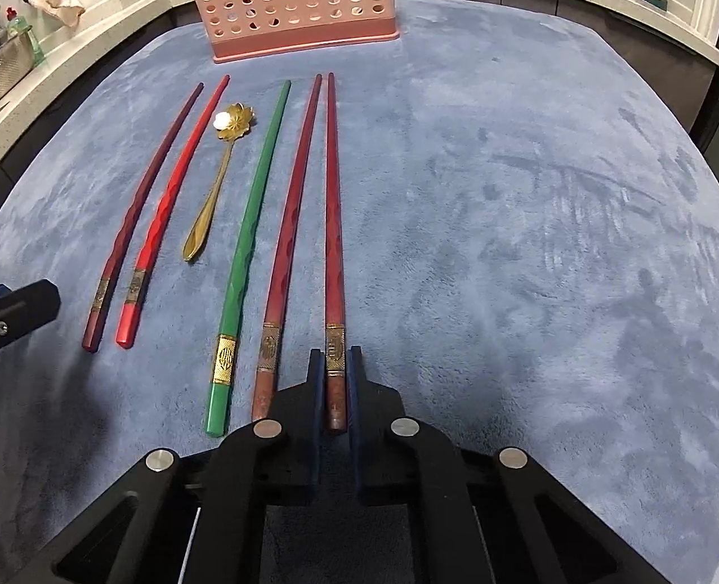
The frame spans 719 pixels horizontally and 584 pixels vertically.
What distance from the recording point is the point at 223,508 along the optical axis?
0.164 feet

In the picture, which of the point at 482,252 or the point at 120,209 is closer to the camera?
the point at 482,252

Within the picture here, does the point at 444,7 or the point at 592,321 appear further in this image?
the point at 444,7

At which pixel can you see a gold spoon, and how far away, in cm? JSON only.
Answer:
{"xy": [216, 177], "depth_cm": 18.1}

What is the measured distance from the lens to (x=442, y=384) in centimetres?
12.0

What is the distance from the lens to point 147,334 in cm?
13.7

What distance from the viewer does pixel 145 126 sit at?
0.226m

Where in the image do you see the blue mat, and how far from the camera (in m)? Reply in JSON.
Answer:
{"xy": [503, 233], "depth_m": 0.148}

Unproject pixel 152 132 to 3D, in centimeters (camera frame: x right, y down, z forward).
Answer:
(-16.2, -12.5, 21.9)

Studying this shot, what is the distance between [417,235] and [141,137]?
232mm

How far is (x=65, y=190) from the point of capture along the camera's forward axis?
0.203 meters

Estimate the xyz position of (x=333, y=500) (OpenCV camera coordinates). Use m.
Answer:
(-0.008, 0.071, 0.103)

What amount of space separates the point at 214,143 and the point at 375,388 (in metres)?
0.188

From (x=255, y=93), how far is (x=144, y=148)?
0.314ft

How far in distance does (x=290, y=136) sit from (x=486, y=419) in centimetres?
18.2

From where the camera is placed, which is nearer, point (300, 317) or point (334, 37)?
point (300, 317)

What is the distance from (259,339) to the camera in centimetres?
13.3

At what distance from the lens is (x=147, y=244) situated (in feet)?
0.511

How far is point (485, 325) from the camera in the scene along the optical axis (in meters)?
0.129
